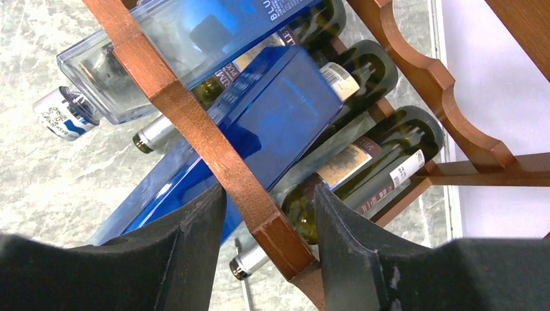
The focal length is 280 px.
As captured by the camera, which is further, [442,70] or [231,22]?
[442,70]

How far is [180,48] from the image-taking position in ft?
0.639

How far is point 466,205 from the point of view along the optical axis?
0.428m

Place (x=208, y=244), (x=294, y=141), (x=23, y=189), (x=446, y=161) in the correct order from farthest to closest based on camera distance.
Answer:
(x=446, y=161) → (x=23, y=189) → (x=294, y=141) → (x=208, y=244)

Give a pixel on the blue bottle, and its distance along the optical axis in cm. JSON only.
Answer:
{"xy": [278, 110], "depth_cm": 19.5}

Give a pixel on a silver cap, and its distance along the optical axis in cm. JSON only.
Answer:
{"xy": [65, 114], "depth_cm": 18.6}

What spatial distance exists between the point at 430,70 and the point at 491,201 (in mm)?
260

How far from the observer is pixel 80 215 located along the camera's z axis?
13.70 inches

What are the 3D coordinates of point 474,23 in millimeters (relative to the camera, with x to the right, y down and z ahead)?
(291, -196, 417)

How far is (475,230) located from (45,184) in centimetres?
59.5

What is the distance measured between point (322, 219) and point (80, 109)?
0.181m

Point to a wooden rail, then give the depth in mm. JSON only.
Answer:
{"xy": [194, 124], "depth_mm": 129}

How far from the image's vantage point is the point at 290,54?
0.197 meters

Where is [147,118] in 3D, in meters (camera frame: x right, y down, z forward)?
(-0.175, -0.048, 0.371)

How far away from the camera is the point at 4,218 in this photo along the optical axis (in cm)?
33.8

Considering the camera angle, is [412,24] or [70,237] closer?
[70,237]

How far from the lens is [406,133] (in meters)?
0.324

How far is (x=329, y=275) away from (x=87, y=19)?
0.450 m

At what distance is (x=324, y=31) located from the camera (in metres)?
0.325

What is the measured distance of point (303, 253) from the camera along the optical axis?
124 millimetres
